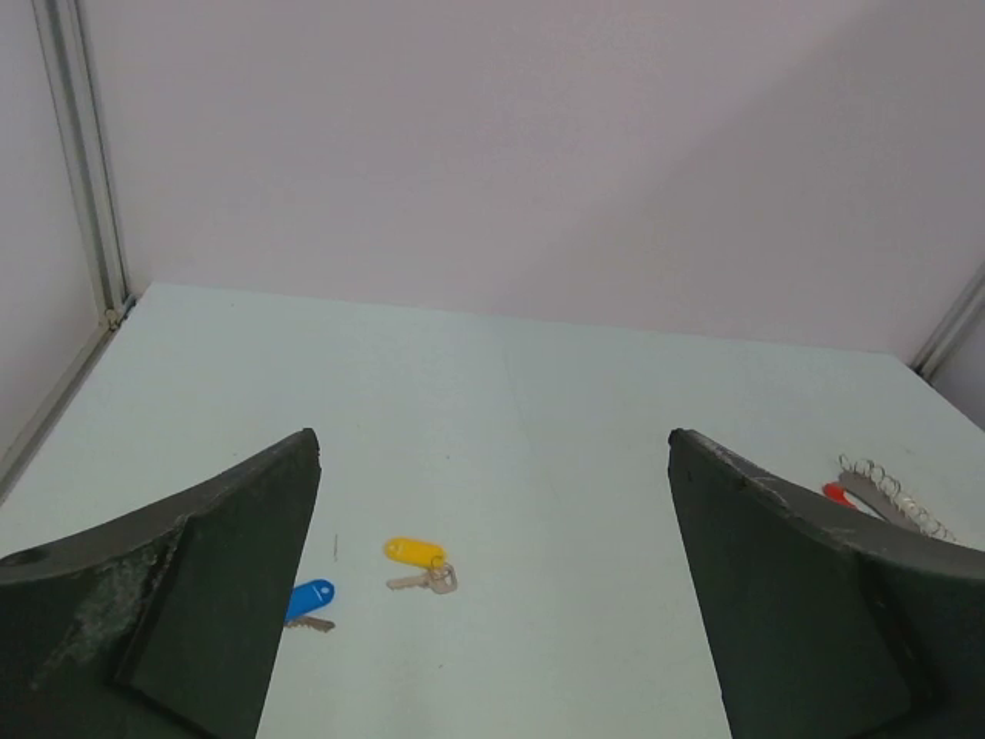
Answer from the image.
Input: What sideways direction in this view does the blue tag need to be moved for it to be in line with the gripper?
(a) right
(b) left
Output: a
Input: From the yellow-tagged key located at (416, 553), in which camera directions and by how much does the blue tag located at (316, 593) lie? Left/right, up/down, forward/back please.
(a) 6.6 centimeters to the left, 1.6 centimeters down and 4.3 centimeters back
(b) 6.6 centimeters to the right, 1.6 centimeters down and 4.3 centimeters back
Output: a
